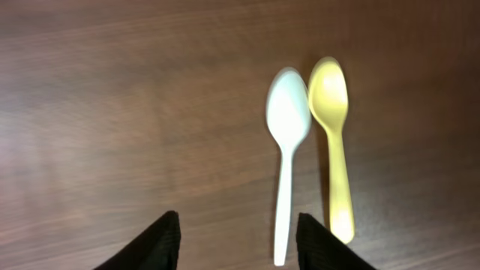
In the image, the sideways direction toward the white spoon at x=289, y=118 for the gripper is right.
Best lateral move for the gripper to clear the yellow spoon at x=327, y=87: left.
